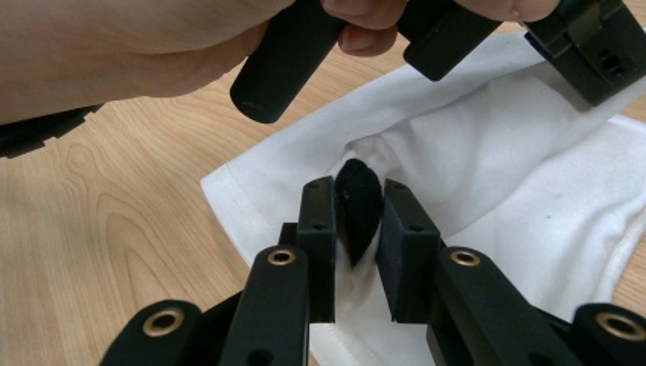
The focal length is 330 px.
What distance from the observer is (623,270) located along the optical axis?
130mm

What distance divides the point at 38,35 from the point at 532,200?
0.19m

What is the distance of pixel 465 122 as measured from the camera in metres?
0.13

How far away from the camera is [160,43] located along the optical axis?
72mm

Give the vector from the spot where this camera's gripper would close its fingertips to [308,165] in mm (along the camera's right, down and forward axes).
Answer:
(-17, -17, 86)

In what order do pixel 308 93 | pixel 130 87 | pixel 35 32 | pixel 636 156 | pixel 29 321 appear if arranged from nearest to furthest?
pixel 35 32
pixel 130 87
pixel 636 156
pixel 29 321
pixel 308 93

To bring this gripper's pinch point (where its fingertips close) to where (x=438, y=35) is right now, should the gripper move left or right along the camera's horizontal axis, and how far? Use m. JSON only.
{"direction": "right", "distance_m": 0.028}

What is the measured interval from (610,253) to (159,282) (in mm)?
212

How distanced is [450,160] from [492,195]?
0.04 meters

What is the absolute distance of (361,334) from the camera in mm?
136

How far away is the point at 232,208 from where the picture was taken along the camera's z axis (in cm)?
19.7

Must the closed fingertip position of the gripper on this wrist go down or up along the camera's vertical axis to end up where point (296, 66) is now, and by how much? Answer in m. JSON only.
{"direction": "up", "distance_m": 0.048}

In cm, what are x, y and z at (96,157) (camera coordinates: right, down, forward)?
(-19.1, -2.1, 27.8)

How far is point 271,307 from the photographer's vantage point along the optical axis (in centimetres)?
5.6

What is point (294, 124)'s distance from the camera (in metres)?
0.23

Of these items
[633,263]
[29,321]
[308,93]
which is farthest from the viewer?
[308,93]

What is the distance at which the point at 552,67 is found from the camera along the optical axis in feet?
0.47

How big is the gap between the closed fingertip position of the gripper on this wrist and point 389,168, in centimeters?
1.8

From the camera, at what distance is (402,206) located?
8.6 centimetres

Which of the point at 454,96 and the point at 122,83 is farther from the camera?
the point at 454,96

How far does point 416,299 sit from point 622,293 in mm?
106

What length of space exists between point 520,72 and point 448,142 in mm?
63

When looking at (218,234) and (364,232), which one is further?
(218,234)

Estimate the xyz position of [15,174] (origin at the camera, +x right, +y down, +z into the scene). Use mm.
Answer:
(-272, -7, 292)

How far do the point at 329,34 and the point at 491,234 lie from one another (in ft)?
0.36

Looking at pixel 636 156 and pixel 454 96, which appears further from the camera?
pixel 454 96

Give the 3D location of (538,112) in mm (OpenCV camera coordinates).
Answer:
(90, -29, 138)
